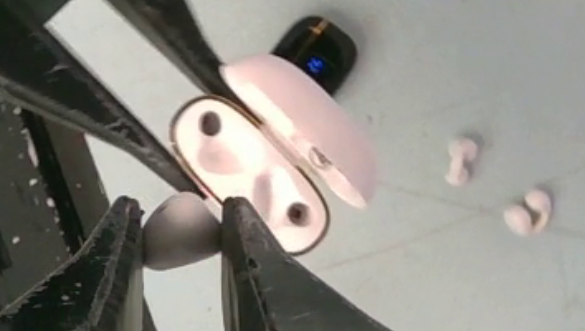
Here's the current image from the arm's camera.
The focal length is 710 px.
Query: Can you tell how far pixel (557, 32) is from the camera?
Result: 43.0 centimeters
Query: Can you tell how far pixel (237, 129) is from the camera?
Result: 19.8 centimeters
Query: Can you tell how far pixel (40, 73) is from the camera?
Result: 17.4 centimeters
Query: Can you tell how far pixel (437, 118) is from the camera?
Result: 43.3 centimeters
